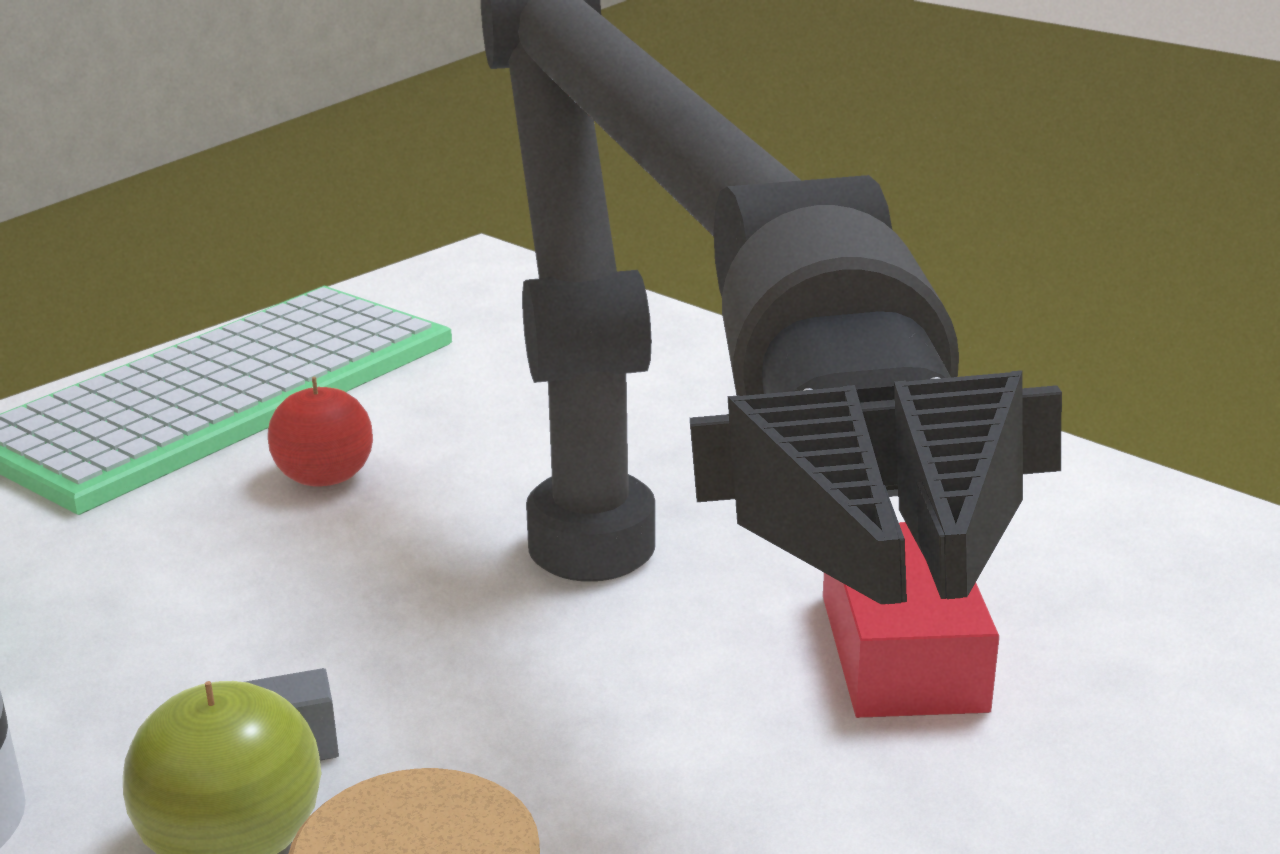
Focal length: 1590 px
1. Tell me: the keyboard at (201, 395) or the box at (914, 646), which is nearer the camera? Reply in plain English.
Depth-wise, of the keyboard at (201, 395) and the box at (914, 646), the nearer is the box.
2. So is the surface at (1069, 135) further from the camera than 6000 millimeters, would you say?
no
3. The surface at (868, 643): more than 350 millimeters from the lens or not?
yes
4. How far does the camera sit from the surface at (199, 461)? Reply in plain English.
From the lens, the surface at (199, 461) is about 960 millimeters away.
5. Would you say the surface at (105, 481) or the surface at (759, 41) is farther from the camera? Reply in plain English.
Of the surface at (105, 481) and the surface at (759, 41), the one with the larger depth is the surface at (759, 41).
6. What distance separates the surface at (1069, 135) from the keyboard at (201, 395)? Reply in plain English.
Measured in 3D, the distance from the surface at (1069, 135) to the keyboard at (201, 395) is 3510 millimeters.
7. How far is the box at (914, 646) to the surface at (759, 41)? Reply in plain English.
The real-world distance between the box at (914, 646) and the surface at (759, 41) is approximately 4588 millimeters.
